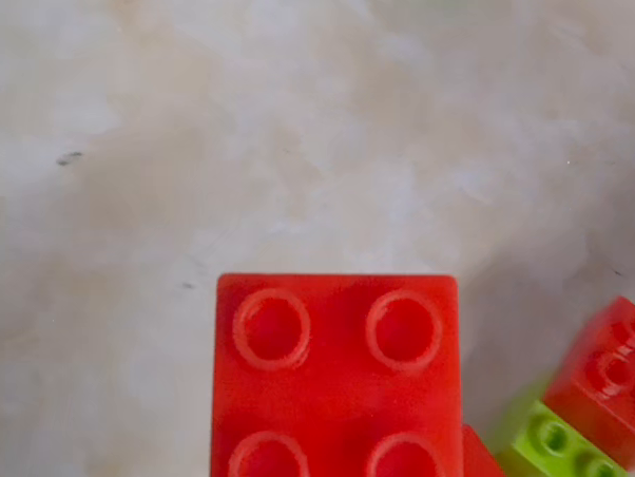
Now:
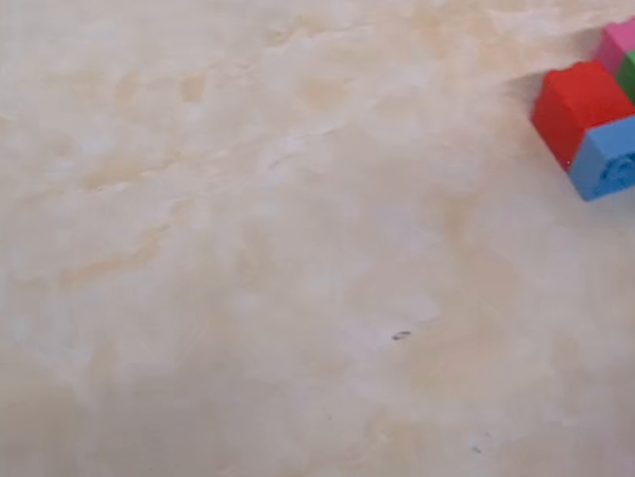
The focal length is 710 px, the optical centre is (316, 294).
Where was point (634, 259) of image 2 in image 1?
[350, 22]
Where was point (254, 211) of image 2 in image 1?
out of view
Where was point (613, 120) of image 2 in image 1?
out of view
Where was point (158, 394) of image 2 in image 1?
out of view
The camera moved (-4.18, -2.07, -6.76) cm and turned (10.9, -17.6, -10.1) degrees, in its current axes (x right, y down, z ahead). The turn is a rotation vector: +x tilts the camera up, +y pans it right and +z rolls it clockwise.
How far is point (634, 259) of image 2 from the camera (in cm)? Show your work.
In image 1: (350, 22)
Lens distortion: small, but non-square pixels can throw off triangulation
Depth by eye ≈ 35.3 cm
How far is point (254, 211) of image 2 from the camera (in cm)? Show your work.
In image 1: out of view, so can't triangulate
Depth by eye ≈ 36.2 cm
